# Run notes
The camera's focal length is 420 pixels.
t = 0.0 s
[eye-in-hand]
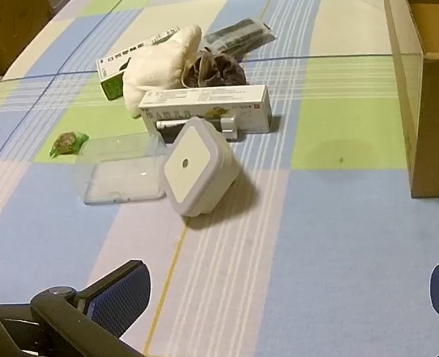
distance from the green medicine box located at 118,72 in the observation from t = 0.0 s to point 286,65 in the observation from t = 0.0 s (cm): 19.9
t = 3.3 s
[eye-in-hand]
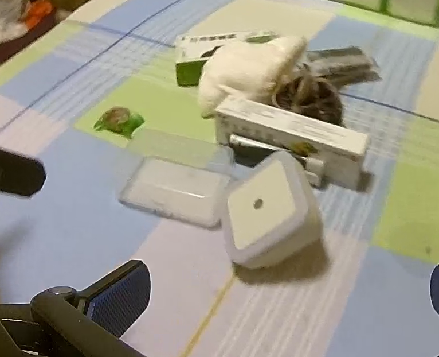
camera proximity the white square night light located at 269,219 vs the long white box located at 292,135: white square night light
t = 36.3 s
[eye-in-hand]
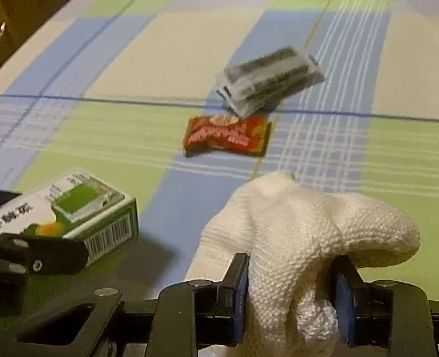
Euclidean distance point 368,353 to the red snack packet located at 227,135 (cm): 19.2
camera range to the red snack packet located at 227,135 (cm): 32.7
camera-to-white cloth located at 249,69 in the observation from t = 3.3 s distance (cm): 37.5
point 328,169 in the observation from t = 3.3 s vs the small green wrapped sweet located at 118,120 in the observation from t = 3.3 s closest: point 328,169 in the observation from t = 3.3 s
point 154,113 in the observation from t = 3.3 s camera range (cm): 41.2
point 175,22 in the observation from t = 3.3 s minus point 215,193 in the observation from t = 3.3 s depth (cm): 21.1
